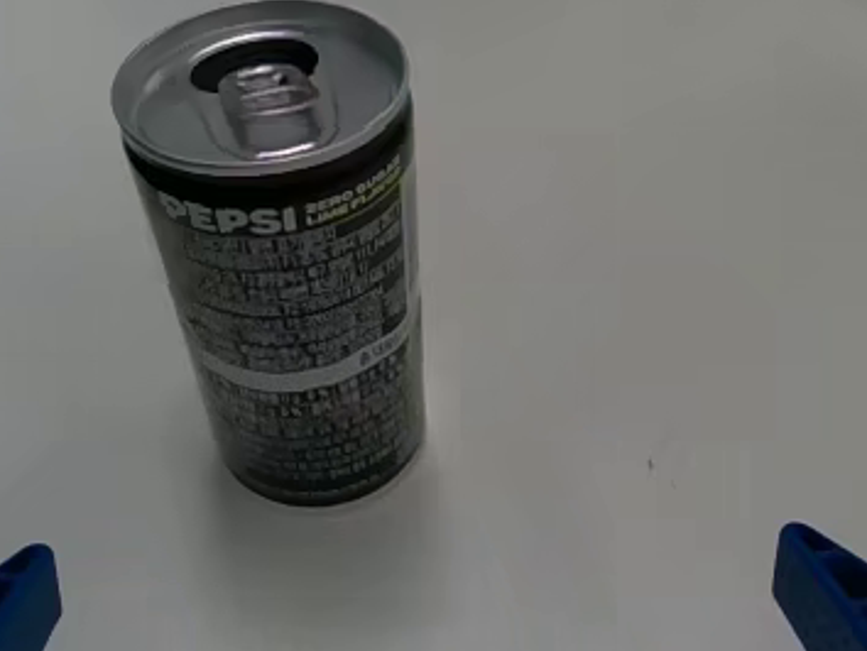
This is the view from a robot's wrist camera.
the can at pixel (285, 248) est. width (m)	0.047
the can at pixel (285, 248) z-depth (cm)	16.3
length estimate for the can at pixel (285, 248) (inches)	4.3
